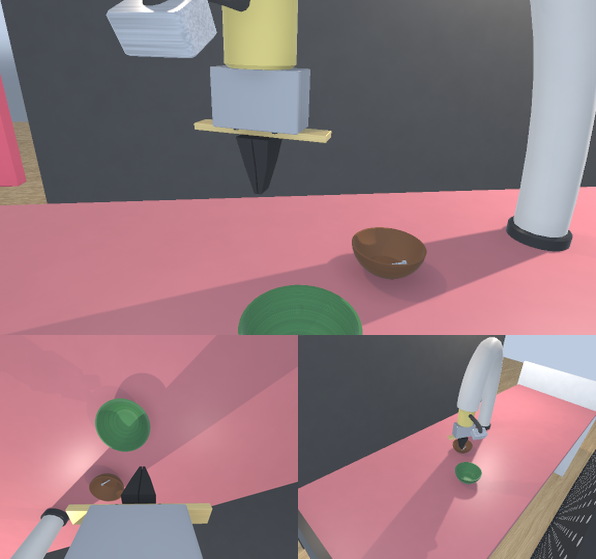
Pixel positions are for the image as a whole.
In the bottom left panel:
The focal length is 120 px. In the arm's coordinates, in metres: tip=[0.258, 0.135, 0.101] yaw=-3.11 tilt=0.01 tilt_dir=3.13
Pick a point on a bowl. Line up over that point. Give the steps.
Bowl: pixel (122, 424)
Spot straight below the gripper: (144, 432)
Error right in the picture ≈ -0.055 m
Error up in the picture ≈ 0.013 m
Picture right, in the arm's axes = (cos(yaw), sin(yaw)) = (cos(-3.11), sin(-3.11)) = (-1.000, -0.032)
Picture up, in the arm's axes = (-sin(yaw), cos(yaw)) = (0.032, -1.000)
Move = error right × picture right + error up × picture up = -0.055 × (-1.000, -0.032) + 0.013 × (0.032, -1.000) = (0.055, -0.011) m
New position = tip + move = (0.258, 0.135) + (0.055, -0.011) = (0.313, 0.124) m
Distance to move = √(0.055² + (-0.011)²) = 0.056 m
Lined up to begin with (within 0.02 m)? 0.056 ≥ 0.02, so no
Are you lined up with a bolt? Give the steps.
Bolt: pixel (103, 484)
Spot straight below the gripper: (144, 432)
Error right in the picture ≈ -0.136 m
Error up in the picture ≈ -0.171 m
Picture right, in the arm's axes = (cos(yaw), sin(yaw)) = (cos(-3.11), sin(-3.11)) = (-1.000, -0.032)
Picture up, in the arm's axes = (-sin(yaw), cos(yaw)) = (0.032, -1.000)
Move = error right × picture right + error up × picture up = -0.136 × (-1.000, -0.032) + (-0.171) × (0.032, -1.000) = (0.131, 0.175) m
New position = tip + move = (0.258, 0.135) + (0.131, 0.175) = (0.389, 0.310) m
Distance to move = √(0.131² + 0.175²) = 0.219 m
Lined up (within 0.02 m)? 0.219 ≥ 0.02, so no
